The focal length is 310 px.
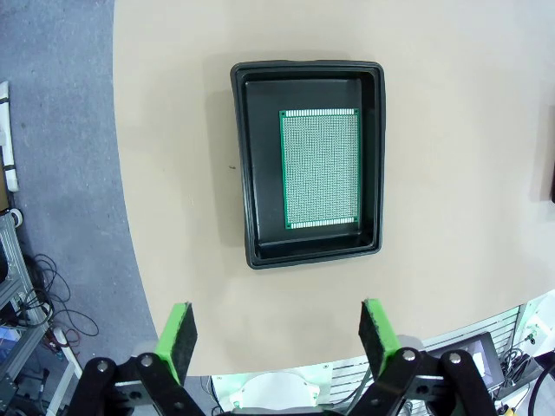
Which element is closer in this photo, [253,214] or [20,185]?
[253,214]

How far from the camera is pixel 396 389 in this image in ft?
0.248

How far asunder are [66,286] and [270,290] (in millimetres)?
1329

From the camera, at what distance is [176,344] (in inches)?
4.32

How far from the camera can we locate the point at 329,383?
1.921 ft

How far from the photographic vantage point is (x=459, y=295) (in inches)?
15.62

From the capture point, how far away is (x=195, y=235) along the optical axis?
312mm

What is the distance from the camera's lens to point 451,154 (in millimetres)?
324

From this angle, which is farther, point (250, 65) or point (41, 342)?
point (41, 342)

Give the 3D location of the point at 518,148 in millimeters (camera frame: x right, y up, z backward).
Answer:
(334, 89, -337)

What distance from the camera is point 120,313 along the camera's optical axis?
50.48 inches

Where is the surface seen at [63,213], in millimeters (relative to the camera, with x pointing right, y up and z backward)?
(-899, -5, -1102)

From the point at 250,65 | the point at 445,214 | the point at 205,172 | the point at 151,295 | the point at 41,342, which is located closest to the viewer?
the point at 250,65

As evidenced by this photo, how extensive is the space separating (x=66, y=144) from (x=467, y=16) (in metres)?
1.299

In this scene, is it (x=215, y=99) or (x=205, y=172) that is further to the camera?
(x=205, y=172)

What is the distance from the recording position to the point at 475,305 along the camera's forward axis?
0.412 meters

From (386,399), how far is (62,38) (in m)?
1.397

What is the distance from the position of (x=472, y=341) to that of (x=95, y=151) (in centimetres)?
137.6

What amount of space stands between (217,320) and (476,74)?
43.0cm

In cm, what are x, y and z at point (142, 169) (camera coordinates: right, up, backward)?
(-13.1, 4.2, -28.2)

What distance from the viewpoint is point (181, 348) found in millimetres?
116

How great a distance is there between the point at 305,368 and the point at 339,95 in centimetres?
50.4

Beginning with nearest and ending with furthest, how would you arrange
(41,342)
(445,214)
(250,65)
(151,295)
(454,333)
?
(250,65), (151,295), (445,214), (454,333), (41,342)
